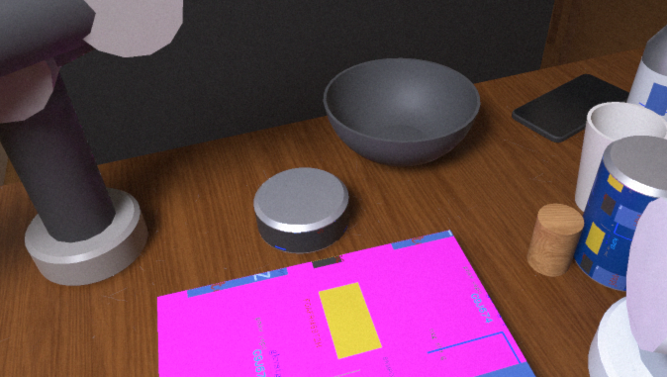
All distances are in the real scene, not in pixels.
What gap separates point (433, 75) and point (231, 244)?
0.964 ft

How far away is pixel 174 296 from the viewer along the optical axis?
0.44m

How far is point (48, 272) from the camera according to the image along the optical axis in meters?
0.48

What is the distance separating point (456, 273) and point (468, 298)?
0.99 inches

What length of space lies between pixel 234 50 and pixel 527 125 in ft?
1.49

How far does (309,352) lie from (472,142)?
0.32 meters

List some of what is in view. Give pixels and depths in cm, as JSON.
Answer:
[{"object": "bowl", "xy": [401, 110], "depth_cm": 64.5}, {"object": "cylinder", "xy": [554, 239], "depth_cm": 44.1}, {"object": "can", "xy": [626, 197], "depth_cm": 39.6}]

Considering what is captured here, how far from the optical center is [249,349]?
1.327 ft

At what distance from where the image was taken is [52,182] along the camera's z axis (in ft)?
1.43

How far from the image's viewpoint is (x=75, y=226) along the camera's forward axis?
1.529ft

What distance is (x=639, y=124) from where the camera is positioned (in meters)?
0.49

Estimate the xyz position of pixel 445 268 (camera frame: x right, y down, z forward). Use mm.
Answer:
(91, 64, 450)

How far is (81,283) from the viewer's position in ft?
1.58

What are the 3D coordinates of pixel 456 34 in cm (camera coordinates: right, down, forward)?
(21.3, -26.6, 95.8)

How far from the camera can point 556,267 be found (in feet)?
1.51
